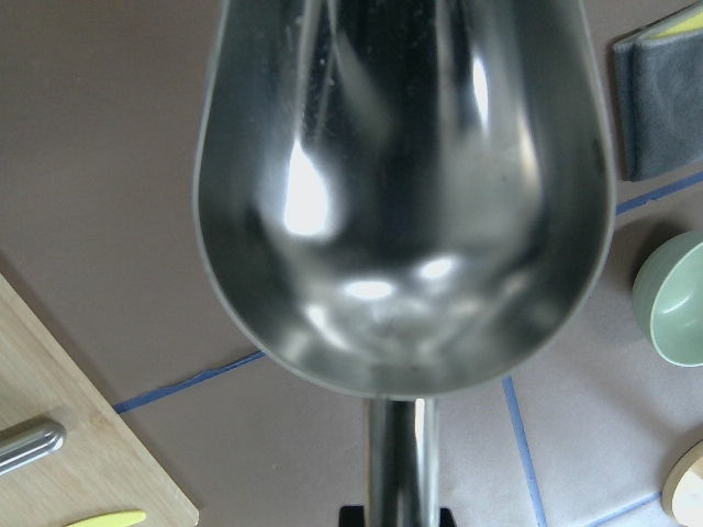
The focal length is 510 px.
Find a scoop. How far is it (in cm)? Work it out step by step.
Location: (401, 187)
Opposite edges: (205, 263), (602, 263)
Size in the image = 602 - 205 = 397 px
Actual size ≈ 11.1 cm
Distance from the camera = focal length * actual size / size in the image = 510 * 11.1 / 397 = 14.3 cm
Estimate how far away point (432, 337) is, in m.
0.13
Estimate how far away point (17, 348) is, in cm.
37.5
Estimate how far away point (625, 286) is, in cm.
49.8
